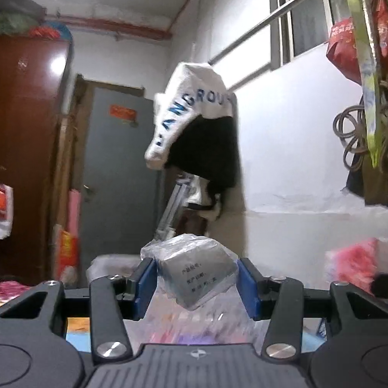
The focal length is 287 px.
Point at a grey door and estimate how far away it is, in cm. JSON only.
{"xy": [119, 188], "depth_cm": 274.4}
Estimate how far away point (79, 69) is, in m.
2.734
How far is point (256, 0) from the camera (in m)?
1.432
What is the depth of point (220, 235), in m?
1.614
